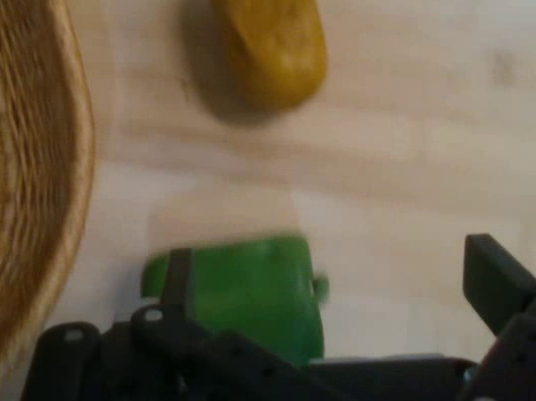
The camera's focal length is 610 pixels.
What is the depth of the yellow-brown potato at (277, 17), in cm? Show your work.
Physical size ≈ 4.9 cm
Edge pixels: (221, 35), (317, 6)
Apparent size = √((317 − 221)² + (35 − 6)²) = 100 px
Depth = focal length × physical size / apparent size = 610 × 4.9 / 100 = 29.9 cm
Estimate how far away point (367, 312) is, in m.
0.32
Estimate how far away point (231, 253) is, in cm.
28.3
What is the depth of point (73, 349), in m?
0.12
